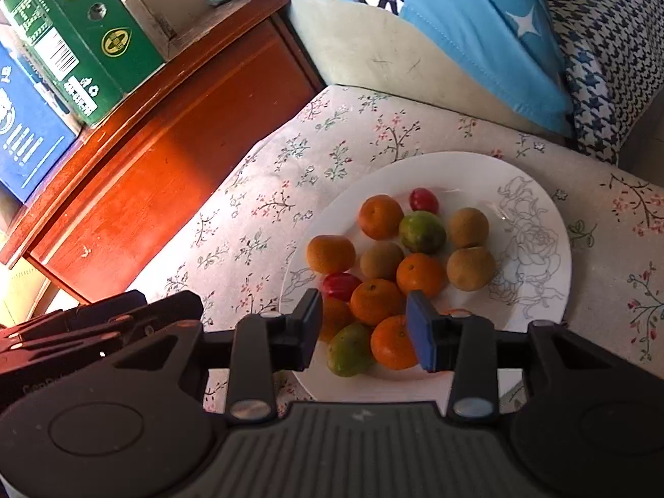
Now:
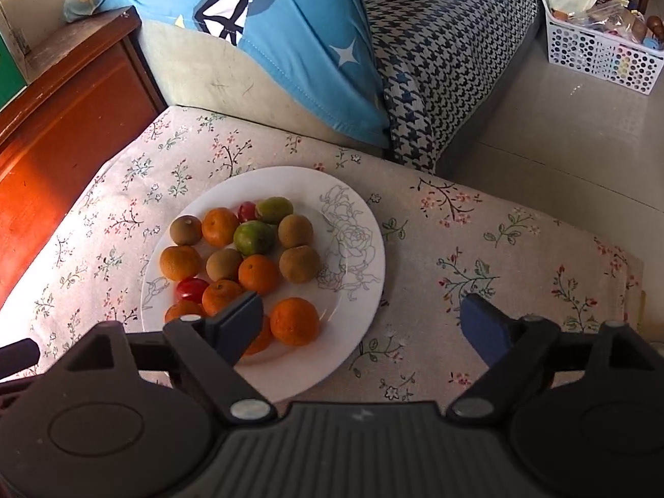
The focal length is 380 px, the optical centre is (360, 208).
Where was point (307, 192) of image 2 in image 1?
[483, 183]
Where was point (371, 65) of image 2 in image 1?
[552, 39]
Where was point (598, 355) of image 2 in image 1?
on the gripper
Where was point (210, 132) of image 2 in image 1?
[373, 112]
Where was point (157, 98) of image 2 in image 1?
[315, 77]
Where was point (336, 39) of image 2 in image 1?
[512, 6]
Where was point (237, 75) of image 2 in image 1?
[401, 49]
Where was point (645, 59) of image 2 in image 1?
out of view
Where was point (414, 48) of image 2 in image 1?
[592, 25]
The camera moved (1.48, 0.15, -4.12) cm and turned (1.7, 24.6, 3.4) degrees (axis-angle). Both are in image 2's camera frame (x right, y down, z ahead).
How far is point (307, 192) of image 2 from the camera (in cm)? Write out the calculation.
Same point in image 1: (483, 183)
Lens distortion: small
Without the rotation = (483, 183) rotated by (-1.7, -24.6, -3.4) degrees = (314, 193)
Parallax in x = 314 - 307 = 7 px, too small to triangulate
Estimated depth: about 31.4 cm
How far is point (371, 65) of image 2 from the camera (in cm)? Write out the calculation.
Same point in image 1: (552, 39)
Lens distortion: too large to triangulate
Estimated depth: about 32.6 cm
